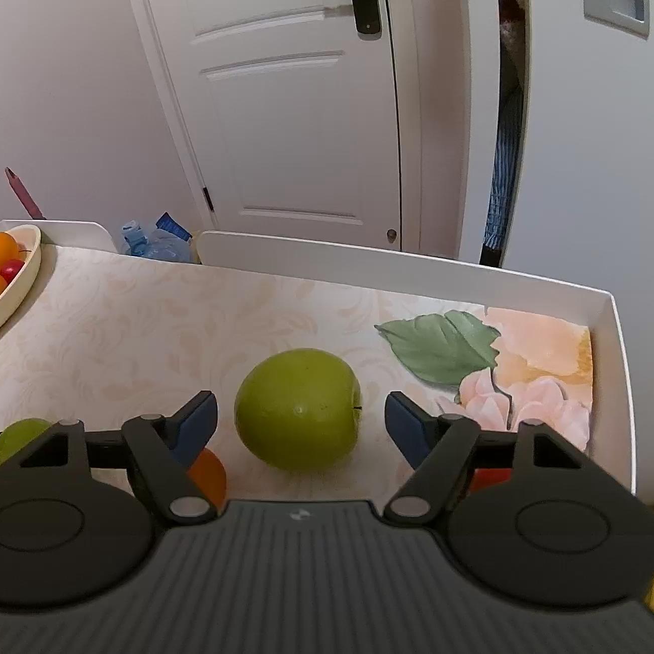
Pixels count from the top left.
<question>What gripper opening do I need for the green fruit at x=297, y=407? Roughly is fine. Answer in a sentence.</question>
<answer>The true width of the green fruit at x=297, y=407 is 45 mm.</answer>
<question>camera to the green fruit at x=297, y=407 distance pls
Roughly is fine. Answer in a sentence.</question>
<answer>In camera coordinates, the green fruit at x=297, y=407 has a depth of 121 mm.</answer>
